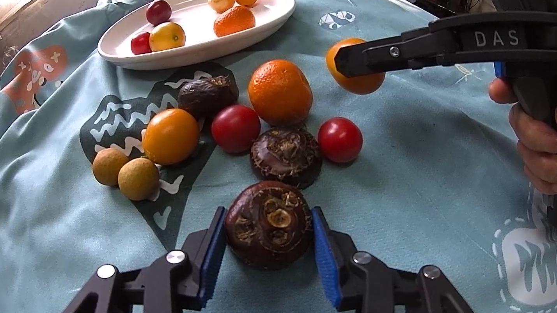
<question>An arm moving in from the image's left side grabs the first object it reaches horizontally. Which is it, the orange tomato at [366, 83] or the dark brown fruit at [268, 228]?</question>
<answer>the dark brown fruit</answer>
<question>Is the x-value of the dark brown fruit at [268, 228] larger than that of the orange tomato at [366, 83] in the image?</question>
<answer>no</answer>
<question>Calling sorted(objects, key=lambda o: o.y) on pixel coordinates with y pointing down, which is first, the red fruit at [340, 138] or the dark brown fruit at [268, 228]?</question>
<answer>the red fruit</answer>
